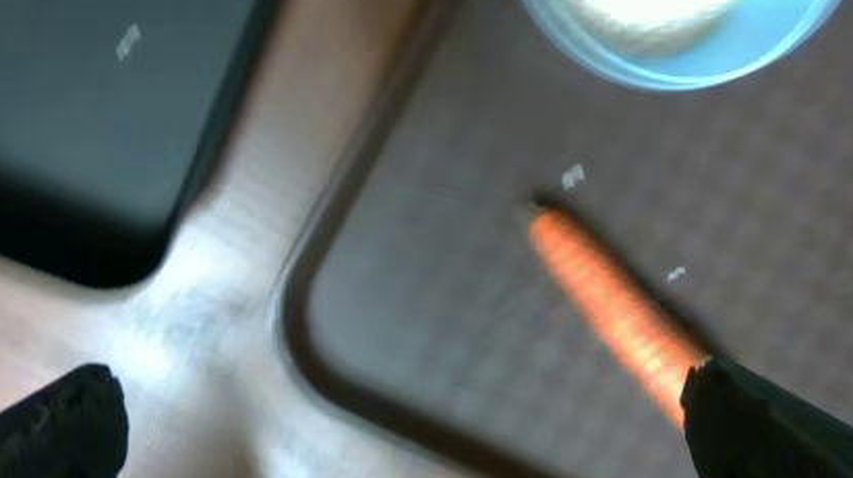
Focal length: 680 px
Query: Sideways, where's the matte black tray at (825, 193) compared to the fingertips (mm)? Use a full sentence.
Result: The arm's lateral step to align the jaws with the matte black tray at (825, 193) is 183 millimeters to the right.
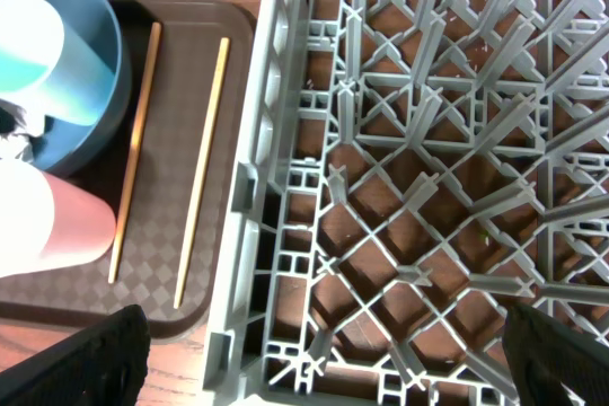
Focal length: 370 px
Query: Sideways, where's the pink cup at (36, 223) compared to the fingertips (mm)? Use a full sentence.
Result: The arm's lateral step to align the jaws with the pink cup at (36, 223) is 177 millimeters to the left.
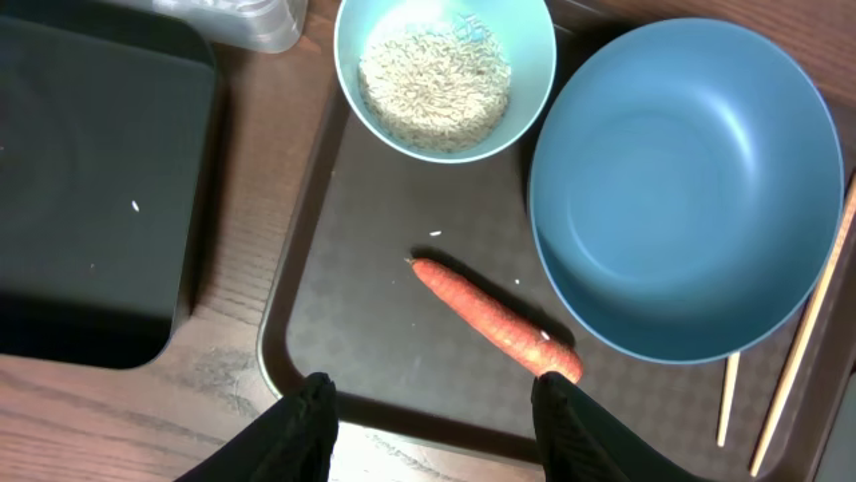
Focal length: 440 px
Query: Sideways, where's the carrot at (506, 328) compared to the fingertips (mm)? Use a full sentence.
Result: The arm's lateral step to align the jaws with the carrot at (506, 328) is 46 millimeters to the right.
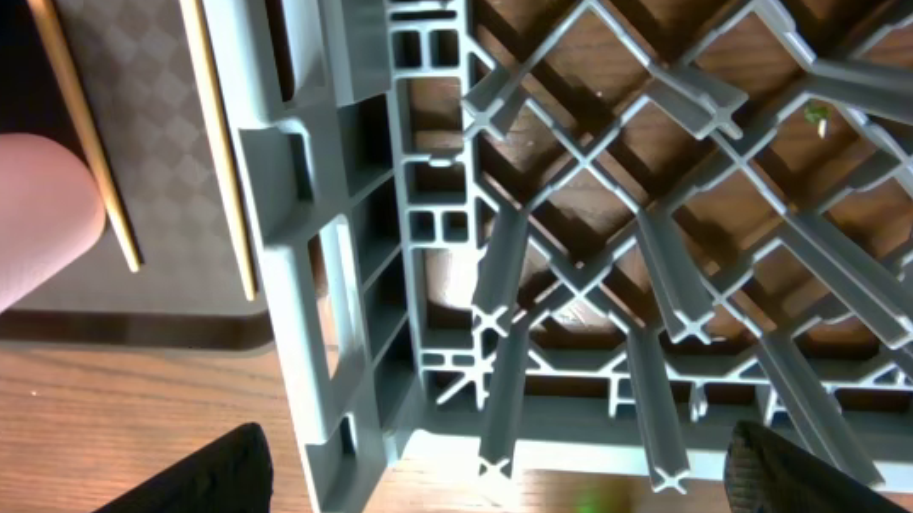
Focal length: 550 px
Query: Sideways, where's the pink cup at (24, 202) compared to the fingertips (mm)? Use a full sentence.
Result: The arm's lateral step to align the jaws with the pink cup at (24, 202) is 176 millimeters to the left.
